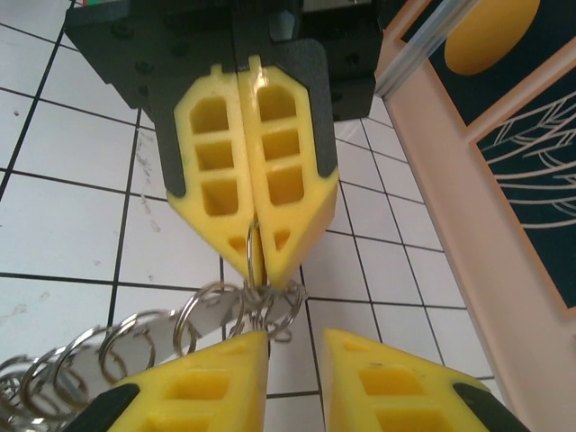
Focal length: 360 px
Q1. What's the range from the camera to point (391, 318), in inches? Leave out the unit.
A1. 18.1

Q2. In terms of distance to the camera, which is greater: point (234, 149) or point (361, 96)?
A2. point (361, 96)

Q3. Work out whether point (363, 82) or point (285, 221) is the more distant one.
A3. point (363, 82)

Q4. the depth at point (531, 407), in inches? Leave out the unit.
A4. 19.2

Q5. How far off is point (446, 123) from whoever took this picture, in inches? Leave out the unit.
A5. 27.5

